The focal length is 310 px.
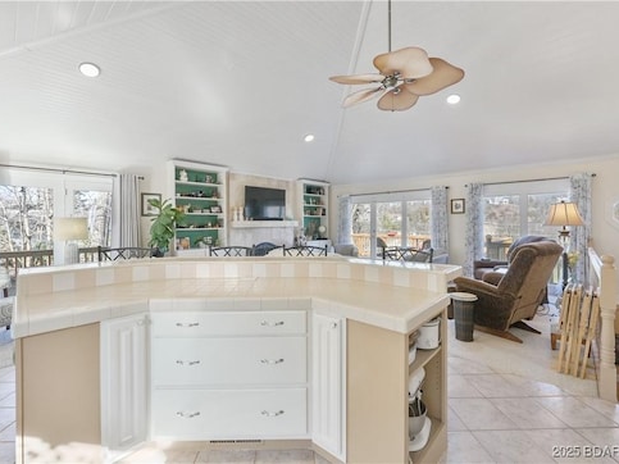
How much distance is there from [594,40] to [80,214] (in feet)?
22.2

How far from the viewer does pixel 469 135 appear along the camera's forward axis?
16.9ft

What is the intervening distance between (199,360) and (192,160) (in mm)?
4686

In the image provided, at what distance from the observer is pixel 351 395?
152 centimetres

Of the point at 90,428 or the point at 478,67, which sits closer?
the point at 90,428

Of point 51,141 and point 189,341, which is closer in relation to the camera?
point 189,341

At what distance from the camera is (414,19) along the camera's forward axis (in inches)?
124

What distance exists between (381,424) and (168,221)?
4.23m

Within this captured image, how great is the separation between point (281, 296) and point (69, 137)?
4.35 meters

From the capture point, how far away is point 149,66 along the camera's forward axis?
3320 millimetres

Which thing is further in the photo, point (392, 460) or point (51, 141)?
point (51, 141)

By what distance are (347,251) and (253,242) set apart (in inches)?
81.6

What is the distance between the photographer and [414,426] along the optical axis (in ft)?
5.19

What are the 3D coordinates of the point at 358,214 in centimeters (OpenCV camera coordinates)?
(123, -45, 812)

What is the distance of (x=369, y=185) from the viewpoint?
780 cm

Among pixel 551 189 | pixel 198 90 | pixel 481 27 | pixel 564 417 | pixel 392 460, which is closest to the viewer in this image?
pixel 392 460

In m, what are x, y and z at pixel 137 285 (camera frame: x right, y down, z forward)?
(-1.10, 0.34, 1.93)

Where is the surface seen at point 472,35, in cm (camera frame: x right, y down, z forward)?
(168, -204, 330)

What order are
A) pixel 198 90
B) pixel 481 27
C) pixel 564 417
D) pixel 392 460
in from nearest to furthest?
1. pixel 392 460
2. pixel 564 417
3. pixel 481 27
4. pixel 198 90

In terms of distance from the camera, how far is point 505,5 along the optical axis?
2.95 m

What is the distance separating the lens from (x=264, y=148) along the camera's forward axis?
572cm

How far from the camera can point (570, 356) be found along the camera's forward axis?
2.81m

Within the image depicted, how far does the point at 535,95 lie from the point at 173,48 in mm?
4377
